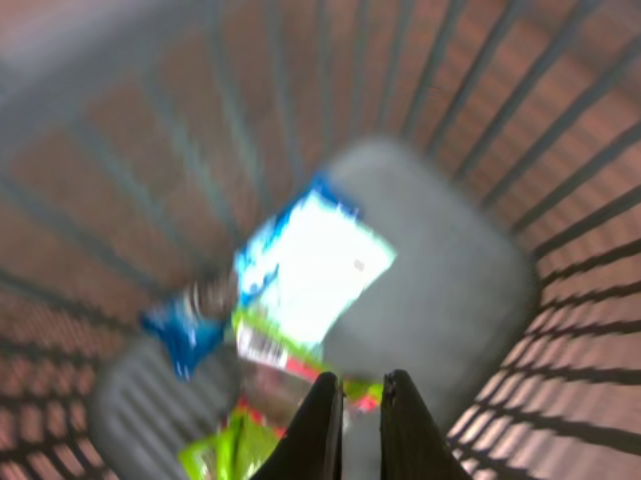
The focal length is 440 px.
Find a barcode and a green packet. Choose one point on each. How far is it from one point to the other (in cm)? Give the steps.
Barcode: pixel (261, 348), depth ≈ 31.8 cm
Green packet: pixel (227, 455), depth ≈ 29.5 cm
Difference across the image ≈ 7.1 cm
Depth difference = 31.8 - 29.5 = 2.3 cm
Total distance = √(difference across the image² + depth difference²) = √(7.1² + 2.3²) = 7.5 cm
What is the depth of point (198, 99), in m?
0.23
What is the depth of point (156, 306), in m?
0.34
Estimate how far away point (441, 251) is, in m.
0.40
